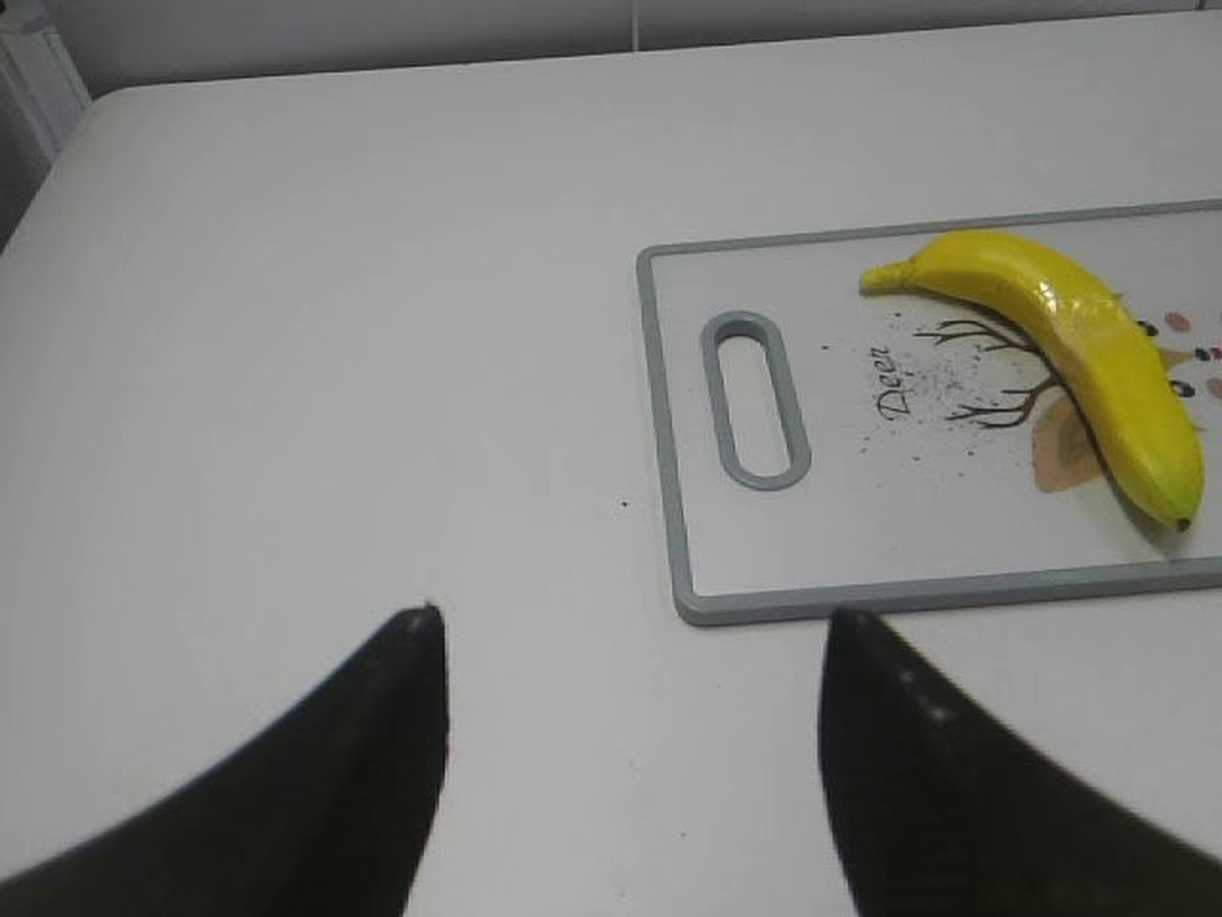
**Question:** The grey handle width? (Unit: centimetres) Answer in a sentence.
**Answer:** It's about 4.1cm across.

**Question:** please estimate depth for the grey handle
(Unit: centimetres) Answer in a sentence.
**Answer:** That's 47.3cm.

